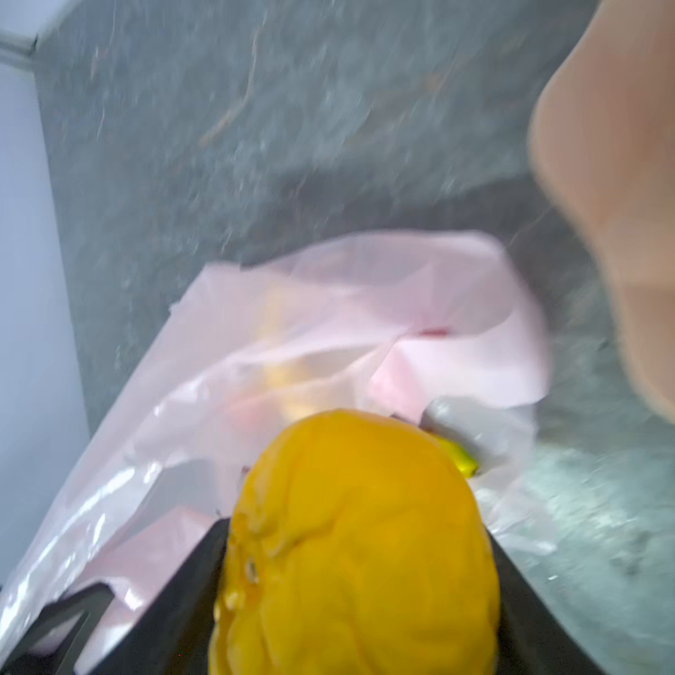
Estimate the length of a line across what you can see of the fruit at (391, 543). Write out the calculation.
Physical span ≈ 4.9 cm
Endpoints: (228, 543), (489, 543)
Apparent span = 489 − 228 = 261 px
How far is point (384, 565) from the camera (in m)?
0.06
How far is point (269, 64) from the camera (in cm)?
29.7
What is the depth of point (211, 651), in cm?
6.8
